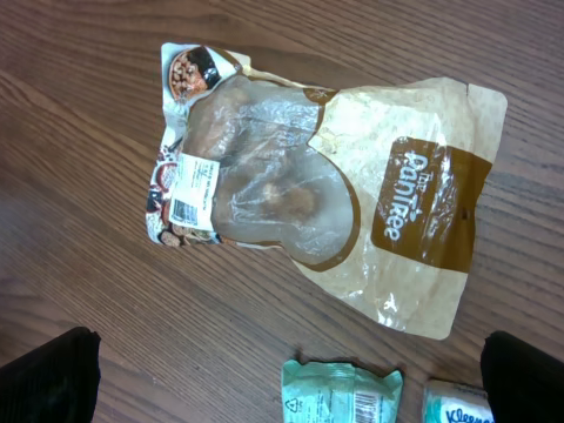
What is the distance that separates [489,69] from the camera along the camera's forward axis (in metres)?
0.231

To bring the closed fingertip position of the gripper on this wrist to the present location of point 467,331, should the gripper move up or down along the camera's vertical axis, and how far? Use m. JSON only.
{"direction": "down", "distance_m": 0.043}

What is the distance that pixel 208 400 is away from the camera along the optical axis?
0.298m

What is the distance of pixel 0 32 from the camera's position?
35.4cm

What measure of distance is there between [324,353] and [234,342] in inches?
2.74

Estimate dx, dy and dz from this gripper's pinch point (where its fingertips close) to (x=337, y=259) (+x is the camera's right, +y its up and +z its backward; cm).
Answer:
(3.0, 0.5, -13.9)

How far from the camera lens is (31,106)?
345 mm

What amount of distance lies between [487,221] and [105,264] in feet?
0.965

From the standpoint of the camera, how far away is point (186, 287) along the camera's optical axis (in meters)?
0.302

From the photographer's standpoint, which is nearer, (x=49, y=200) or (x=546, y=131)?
(x=546, y=131)

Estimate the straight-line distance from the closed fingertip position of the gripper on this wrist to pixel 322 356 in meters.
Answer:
0.189

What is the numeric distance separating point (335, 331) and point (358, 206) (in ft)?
0.310

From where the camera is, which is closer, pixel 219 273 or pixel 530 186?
pixel 530 186

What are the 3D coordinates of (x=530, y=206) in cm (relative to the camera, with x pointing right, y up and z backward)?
(15.3, 0.3, -22.5)

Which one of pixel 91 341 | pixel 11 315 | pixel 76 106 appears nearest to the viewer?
pixel 91 341

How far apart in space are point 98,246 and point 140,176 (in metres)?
0.072

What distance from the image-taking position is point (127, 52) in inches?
12.32

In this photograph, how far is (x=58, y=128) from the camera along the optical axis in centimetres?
33.7

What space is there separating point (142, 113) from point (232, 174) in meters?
0.117

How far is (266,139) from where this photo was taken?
0.782 feet

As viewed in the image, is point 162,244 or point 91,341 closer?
point 91,341

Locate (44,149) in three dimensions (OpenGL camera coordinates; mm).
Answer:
(-208, 54, -342)

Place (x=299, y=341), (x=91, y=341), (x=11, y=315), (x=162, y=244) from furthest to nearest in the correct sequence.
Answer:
(x=11, y=315) → (x=162, y=244) → (x=299, y=341) → (x=91, y=341)

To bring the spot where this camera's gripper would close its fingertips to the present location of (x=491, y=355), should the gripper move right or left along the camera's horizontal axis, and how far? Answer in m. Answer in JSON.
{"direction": "right", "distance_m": 0.046}

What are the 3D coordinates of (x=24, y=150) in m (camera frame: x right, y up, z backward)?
(-0.230, 0.054, -0.349)

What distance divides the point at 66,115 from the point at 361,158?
0.854ft

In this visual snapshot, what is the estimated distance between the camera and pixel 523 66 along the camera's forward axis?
0.737ft
